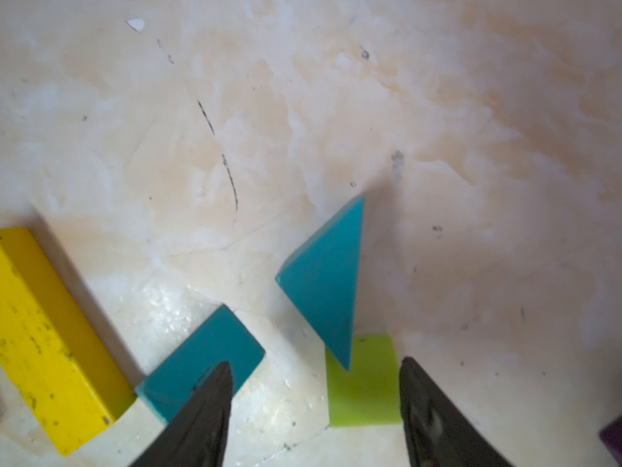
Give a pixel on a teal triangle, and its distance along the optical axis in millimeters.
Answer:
(324, 282), 93 millimeters

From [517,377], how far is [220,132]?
16.8 centimetres

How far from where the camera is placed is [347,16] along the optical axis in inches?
4.48

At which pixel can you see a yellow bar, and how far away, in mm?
[32,332], 112 mm

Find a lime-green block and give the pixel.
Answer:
(366, 382)

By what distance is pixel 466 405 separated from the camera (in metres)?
0.12

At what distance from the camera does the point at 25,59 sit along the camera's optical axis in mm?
119

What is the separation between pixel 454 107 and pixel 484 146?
2.0cm

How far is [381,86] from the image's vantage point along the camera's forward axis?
0.379 feet

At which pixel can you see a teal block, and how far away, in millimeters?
[203, 362], 111 millimeters

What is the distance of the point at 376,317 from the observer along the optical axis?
0.402ft

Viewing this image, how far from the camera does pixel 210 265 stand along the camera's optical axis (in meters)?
0.12

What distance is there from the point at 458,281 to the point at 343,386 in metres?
0.07

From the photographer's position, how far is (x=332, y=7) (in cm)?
11.4

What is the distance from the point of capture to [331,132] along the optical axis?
0.385 feet

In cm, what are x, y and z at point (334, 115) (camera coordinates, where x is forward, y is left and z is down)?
(11.7, -1.0, -4.8)

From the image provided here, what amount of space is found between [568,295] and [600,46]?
0.329ft

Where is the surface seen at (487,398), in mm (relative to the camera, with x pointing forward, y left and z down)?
(124, -80, 70)
